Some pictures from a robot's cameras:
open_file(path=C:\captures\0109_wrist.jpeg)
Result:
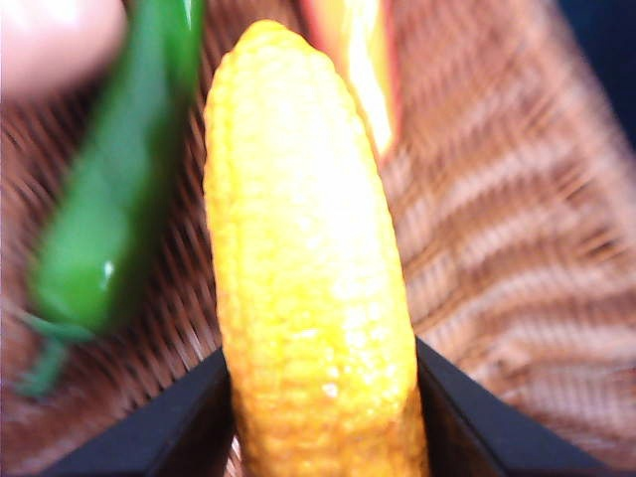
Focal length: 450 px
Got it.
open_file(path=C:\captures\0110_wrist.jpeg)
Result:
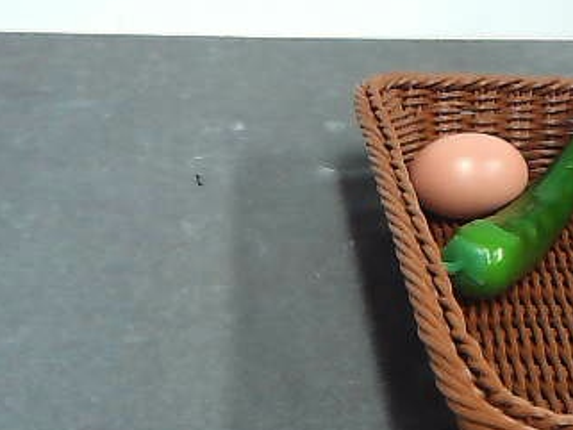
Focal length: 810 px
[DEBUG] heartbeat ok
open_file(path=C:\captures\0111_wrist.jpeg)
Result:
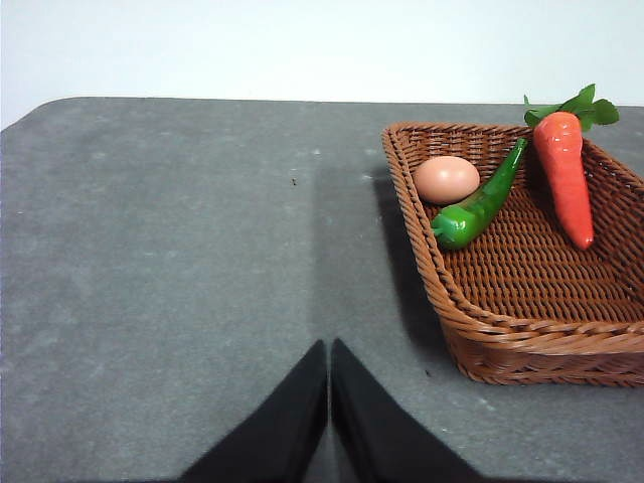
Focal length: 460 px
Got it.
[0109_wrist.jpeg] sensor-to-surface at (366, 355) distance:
0.083 m
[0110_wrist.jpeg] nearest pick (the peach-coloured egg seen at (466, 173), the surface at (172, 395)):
the surface at (172, 395)
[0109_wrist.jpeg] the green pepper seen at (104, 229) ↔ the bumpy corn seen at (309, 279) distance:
0.082 m
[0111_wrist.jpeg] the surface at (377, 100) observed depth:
0.750 m
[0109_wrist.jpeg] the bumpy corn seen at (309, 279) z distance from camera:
0.084 m
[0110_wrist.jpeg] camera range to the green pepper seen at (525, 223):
0.370 m
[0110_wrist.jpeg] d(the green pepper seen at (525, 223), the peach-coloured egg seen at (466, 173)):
0.052 m
